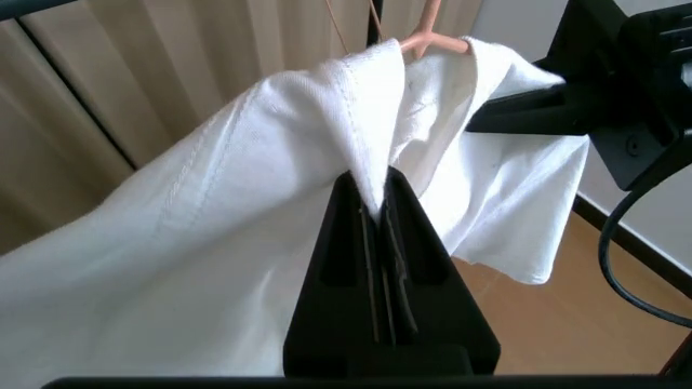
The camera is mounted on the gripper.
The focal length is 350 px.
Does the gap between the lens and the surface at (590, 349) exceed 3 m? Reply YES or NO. NO
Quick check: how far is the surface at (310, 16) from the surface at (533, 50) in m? 1.09 m
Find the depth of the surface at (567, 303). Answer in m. 1.33 m
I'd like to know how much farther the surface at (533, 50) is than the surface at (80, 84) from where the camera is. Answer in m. 0.84 m
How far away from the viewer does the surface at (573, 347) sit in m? 1.23 m
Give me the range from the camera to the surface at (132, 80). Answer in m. 0.75 m
